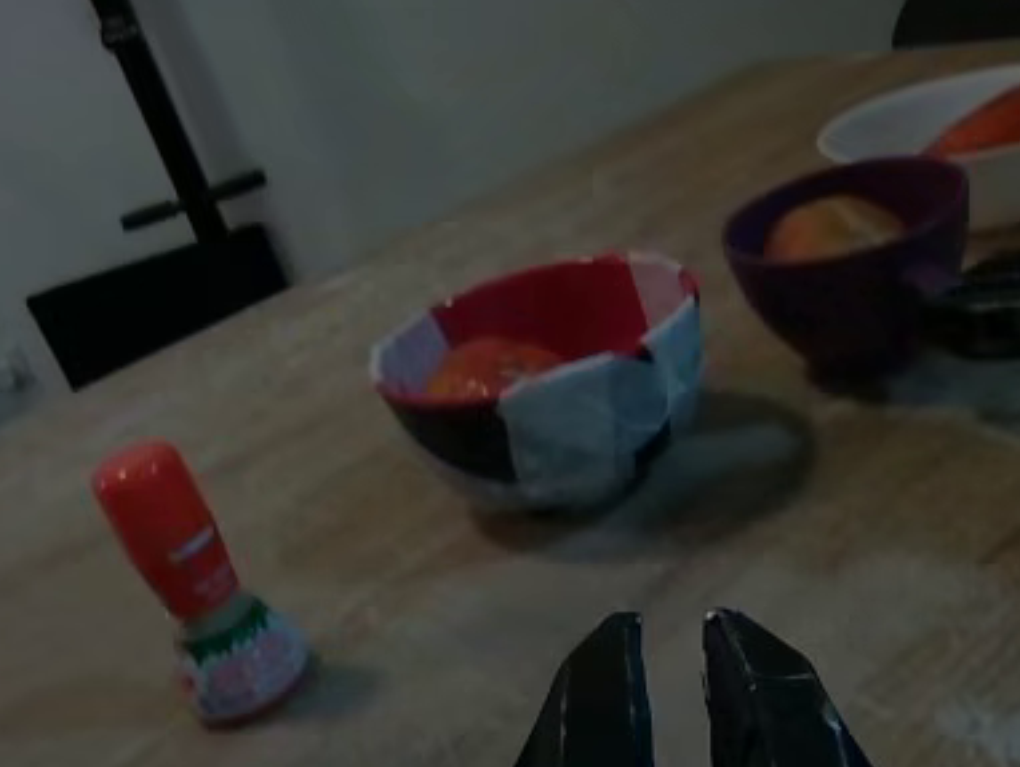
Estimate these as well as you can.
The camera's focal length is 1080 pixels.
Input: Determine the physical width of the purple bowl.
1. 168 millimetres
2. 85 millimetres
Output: 2. 85 millimetres
